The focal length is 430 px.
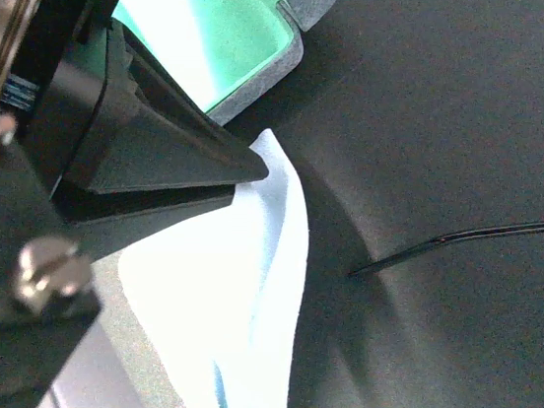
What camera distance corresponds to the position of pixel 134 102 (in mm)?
75

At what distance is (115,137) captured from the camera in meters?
0.07

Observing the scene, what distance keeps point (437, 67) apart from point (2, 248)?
6.49 inches

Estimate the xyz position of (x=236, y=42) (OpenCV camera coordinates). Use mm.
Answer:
(-17, -73, 194)

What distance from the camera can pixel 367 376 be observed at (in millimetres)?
160

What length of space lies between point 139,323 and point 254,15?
151mm

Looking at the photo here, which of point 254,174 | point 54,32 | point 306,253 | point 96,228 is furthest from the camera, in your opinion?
point 306,253

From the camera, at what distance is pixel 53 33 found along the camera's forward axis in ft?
0.23

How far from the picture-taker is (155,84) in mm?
114

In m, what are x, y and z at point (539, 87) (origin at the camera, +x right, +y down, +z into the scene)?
(0.090, -0.040, 0.157)

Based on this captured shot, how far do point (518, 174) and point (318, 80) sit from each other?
3.18 inches

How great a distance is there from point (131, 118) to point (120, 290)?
143 millimetres

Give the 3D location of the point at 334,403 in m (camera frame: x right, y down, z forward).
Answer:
(0.023, 0.074, 0.162)

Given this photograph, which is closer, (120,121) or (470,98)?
(120,121)

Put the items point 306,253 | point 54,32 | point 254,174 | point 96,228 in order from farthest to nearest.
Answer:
point 306,253 → point 254,174 → point 96,228 → point 54,32

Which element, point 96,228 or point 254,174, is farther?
point 254,174

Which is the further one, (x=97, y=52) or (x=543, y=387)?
(x=543, y=387)

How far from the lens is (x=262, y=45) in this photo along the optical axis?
190 mm

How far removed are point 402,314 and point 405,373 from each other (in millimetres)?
20

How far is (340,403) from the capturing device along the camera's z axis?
0.16m

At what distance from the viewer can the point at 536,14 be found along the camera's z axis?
0.16 metres

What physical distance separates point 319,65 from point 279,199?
6.0cm

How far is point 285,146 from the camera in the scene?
0.18 meters
